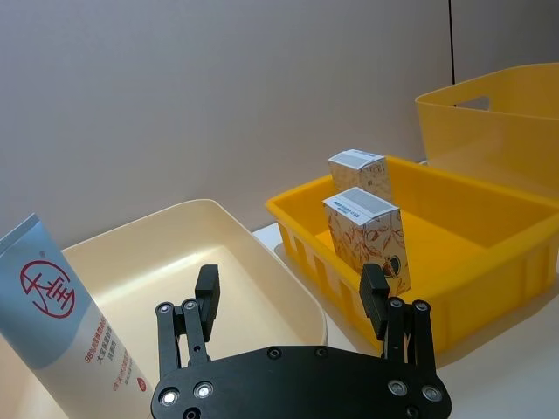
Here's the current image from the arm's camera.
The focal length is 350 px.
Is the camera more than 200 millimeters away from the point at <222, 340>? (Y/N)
Y
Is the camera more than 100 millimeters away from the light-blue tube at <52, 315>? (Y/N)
Y
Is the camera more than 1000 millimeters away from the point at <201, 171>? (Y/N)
N
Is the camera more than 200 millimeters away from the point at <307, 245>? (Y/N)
Y
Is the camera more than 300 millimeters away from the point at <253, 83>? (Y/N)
Y
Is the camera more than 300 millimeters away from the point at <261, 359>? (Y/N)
N
